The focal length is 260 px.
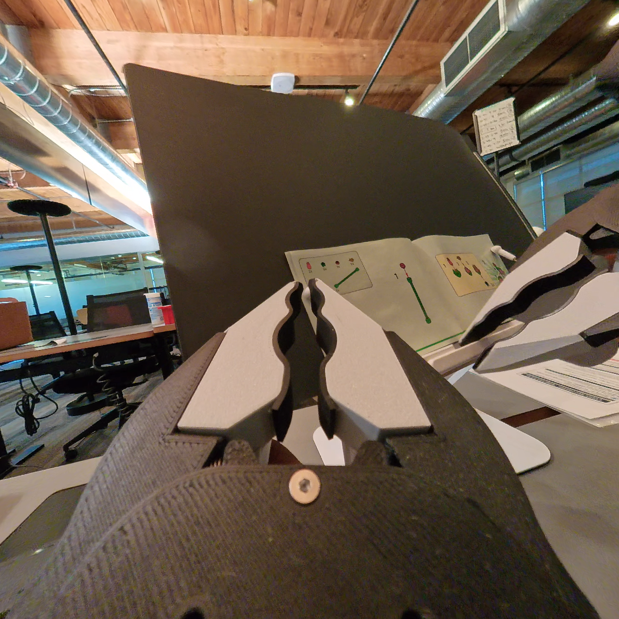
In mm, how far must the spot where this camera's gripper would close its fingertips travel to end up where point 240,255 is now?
58

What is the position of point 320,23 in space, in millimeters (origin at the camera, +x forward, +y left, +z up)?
(2630, -116, 2901)

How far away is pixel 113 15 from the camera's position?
229.7 cm

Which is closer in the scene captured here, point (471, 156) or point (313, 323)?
point (313, 323)

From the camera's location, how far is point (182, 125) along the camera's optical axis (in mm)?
201

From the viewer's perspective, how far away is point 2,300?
1.613 m

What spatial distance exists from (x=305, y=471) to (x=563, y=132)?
6803 millimetres

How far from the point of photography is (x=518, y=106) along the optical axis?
170.05 inches

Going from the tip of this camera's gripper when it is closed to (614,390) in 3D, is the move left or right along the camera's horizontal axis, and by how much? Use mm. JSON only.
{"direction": "right", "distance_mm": 422}

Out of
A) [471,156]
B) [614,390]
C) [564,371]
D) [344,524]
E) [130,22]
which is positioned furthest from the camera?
[130,22]

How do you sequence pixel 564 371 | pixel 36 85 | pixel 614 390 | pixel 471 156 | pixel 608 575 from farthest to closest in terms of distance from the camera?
pixel 36 85
pixel 564 371
pixel 614 390
pixel 471 156
pixel 608 575

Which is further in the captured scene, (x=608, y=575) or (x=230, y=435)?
(x=608, y=575)

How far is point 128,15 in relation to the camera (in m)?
2.306

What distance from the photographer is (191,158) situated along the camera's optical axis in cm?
19.2

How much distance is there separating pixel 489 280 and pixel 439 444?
0.808 feet

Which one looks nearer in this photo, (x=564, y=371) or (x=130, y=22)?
(x=564, y=371)

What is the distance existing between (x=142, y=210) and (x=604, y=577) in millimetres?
6135

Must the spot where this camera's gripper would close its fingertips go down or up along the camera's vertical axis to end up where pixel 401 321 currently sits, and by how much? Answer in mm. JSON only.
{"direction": "down", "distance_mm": 25}

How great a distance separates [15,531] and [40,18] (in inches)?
155.00

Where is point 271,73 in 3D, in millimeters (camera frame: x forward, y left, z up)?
(2727, 394, 2477)

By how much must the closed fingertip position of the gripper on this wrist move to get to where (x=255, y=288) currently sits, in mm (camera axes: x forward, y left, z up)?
(21, 36, -1)

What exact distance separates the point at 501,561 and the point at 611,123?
803.6cm

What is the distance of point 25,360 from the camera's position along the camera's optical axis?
1434mm

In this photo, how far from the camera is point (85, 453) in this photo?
1.656 m

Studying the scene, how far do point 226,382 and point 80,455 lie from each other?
2320 millimetres

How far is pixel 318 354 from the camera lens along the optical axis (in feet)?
0.579

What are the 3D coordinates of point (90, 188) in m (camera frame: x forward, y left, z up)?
(3.689, 3.107, 1.724)
